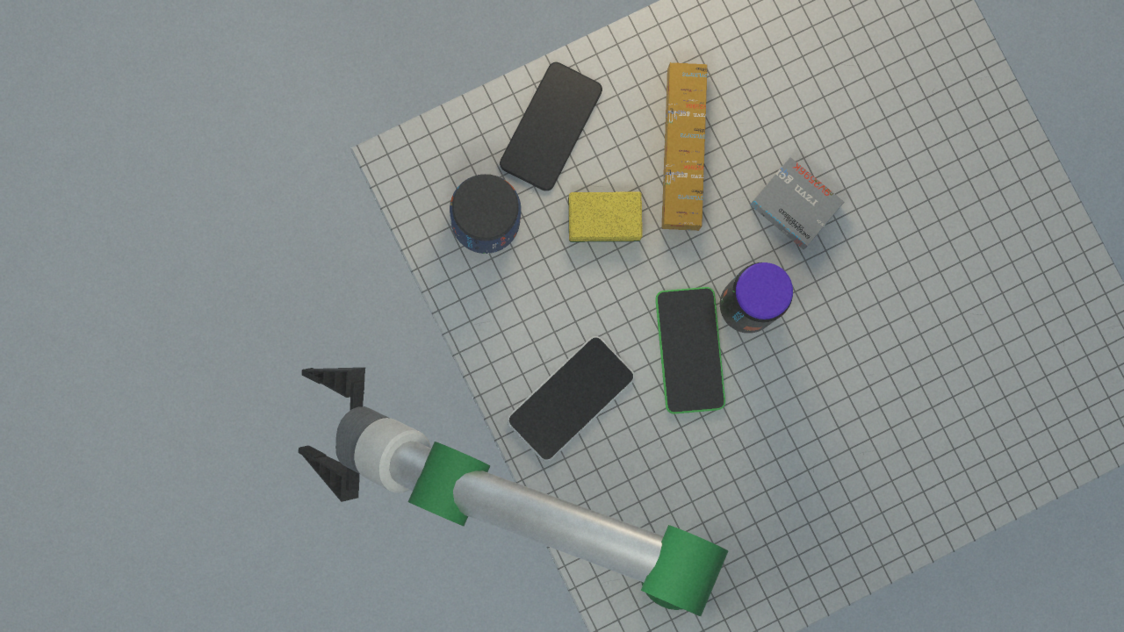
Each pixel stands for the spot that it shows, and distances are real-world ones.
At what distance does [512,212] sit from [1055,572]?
140.7 cm

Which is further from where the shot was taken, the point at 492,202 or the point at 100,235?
the point at 100,235

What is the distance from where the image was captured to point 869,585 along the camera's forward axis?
7.482ft

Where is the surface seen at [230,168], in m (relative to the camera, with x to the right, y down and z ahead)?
(-0.556, -0.248, 3.186)

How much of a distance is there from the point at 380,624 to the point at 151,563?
0.388m

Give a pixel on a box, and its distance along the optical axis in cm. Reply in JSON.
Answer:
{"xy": [684, 147], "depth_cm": 229.4}

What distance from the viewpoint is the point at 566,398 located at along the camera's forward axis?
2283mm

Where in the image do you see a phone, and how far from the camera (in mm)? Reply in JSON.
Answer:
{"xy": [690, 350], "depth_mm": 2295}

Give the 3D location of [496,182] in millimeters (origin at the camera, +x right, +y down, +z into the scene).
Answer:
(-76, -156, 2216)

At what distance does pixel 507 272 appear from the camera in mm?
2305

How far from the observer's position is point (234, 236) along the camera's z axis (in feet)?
10.411

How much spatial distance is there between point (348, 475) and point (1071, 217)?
0.950m

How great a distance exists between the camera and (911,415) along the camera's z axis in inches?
90.75

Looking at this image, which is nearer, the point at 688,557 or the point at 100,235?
the point at 688,557

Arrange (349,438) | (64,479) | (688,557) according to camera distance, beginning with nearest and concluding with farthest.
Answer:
(688,557) < (349,438) < (64,479)

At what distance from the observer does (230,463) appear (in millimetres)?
3132

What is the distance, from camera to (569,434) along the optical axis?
7.475 feet

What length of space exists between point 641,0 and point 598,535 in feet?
5.262

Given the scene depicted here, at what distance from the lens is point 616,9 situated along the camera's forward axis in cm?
324.1
